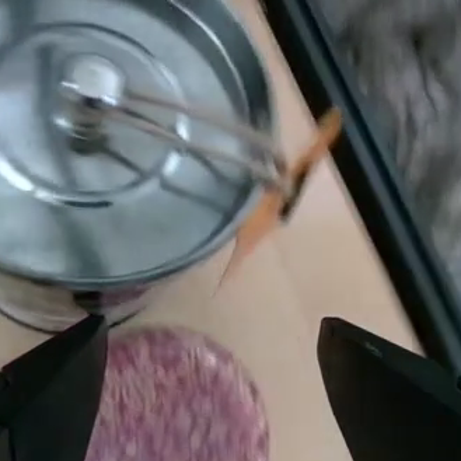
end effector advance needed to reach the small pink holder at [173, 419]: 0.8 cm
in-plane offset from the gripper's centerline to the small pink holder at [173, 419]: left: 0.9 cm, down: 3.1 cm
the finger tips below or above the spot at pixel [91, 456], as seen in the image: above
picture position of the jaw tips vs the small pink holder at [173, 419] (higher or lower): higher
